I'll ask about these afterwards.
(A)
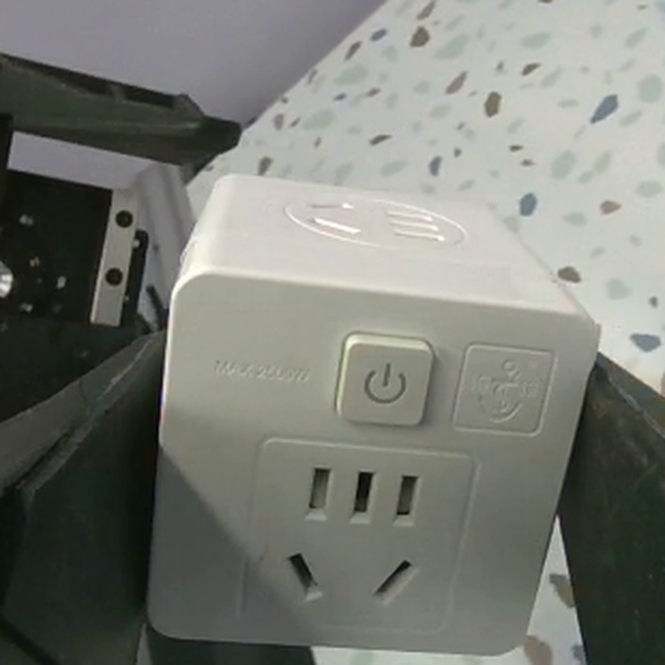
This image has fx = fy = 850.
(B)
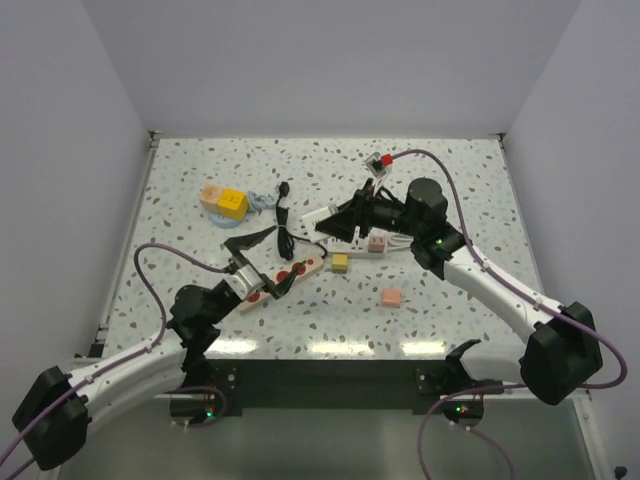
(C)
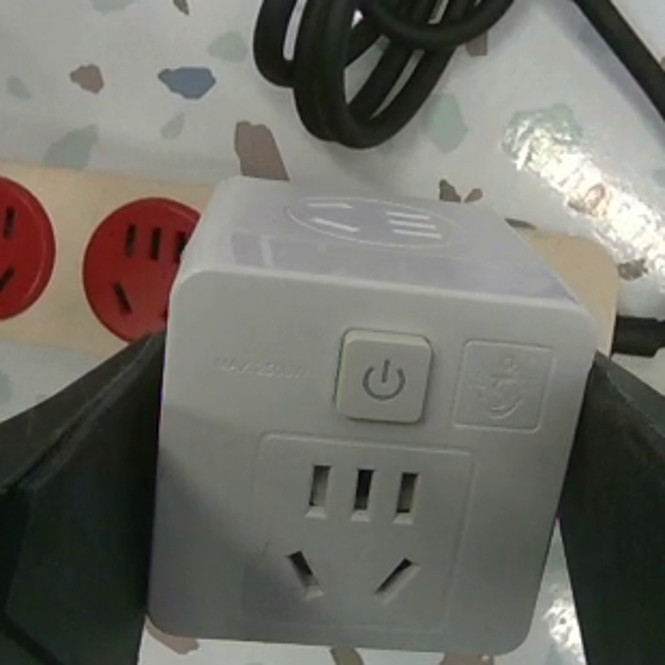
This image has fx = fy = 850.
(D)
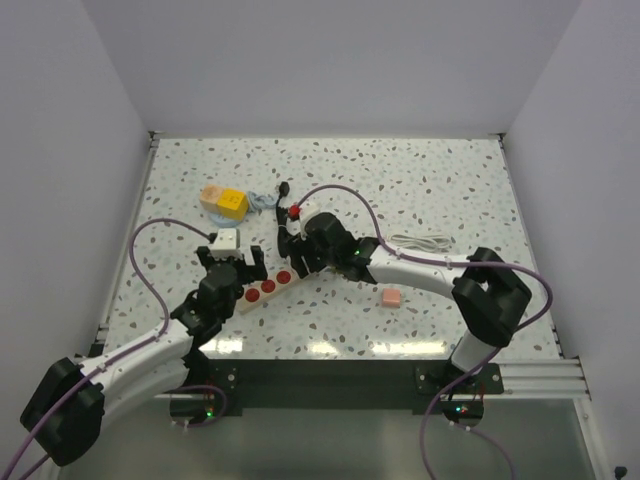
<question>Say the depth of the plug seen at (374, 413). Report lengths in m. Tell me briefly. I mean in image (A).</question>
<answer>It's roughly 0.112 m from the lens.</answer>
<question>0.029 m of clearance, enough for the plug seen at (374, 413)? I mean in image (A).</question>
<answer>No.</answer>
